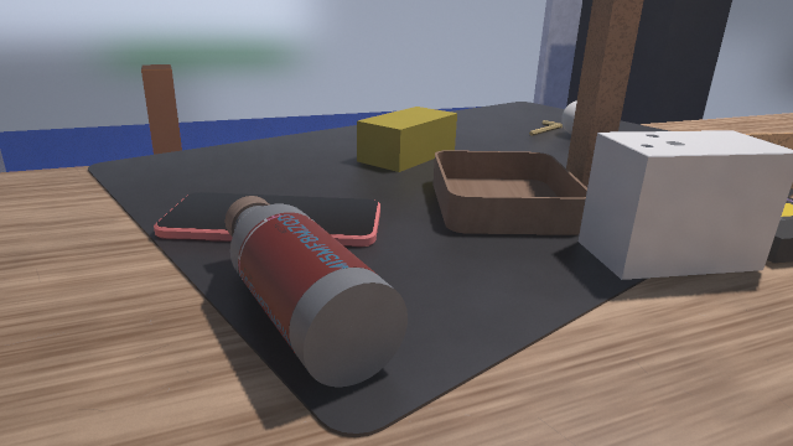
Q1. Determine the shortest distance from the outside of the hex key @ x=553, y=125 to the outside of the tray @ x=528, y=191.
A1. 0.18 m

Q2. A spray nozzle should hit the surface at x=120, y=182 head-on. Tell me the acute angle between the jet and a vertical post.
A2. 0°

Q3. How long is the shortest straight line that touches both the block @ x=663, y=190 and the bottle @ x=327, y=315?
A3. 0.16 m

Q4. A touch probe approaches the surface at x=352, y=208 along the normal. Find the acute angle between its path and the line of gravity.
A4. 0°

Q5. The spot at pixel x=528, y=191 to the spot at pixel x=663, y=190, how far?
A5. 0.16 m

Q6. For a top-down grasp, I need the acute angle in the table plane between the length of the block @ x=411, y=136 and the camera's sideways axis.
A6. 54°

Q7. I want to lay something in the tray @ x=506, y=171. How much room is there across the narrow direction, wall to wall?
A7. 0.10 m

